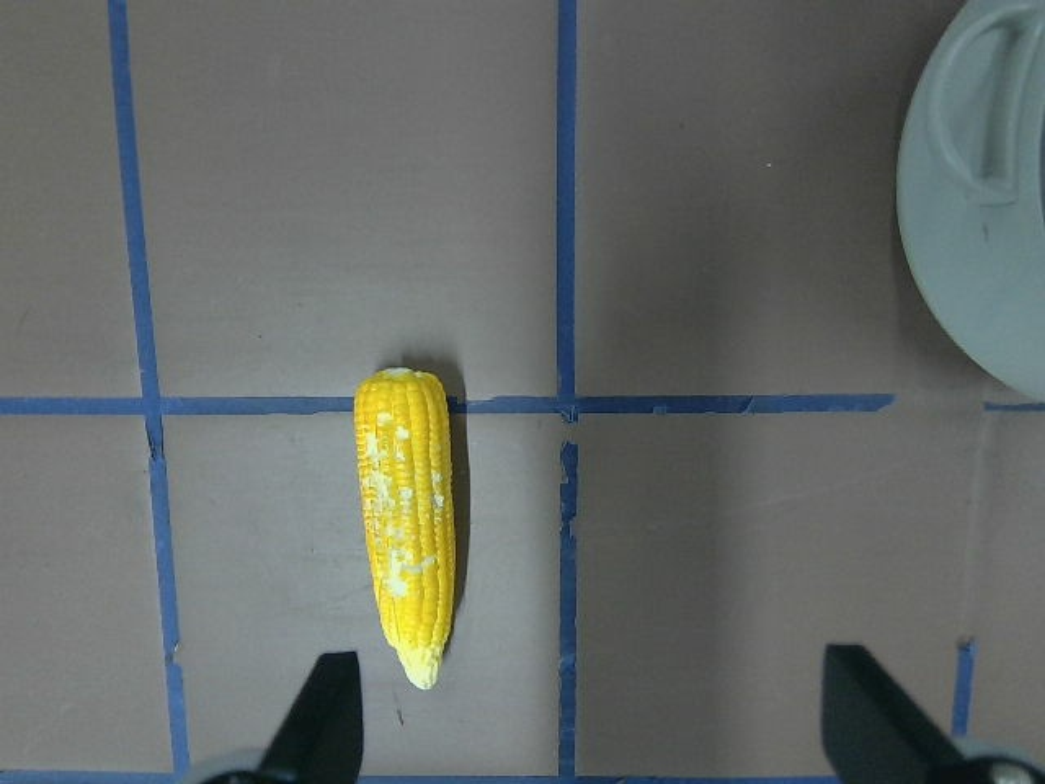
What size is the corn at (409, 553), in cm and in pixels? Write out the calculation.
True size ≈ 18.2 cm
Endpoints: (398, 368), (418, 686)
Apparent size = sqrt((418 - 398)^2 + (686 - 368)^2) = 319 px
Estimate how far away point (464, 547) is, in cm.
44.8
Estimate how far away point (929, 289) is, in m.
0.397
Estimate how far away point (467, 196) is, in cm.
41.4
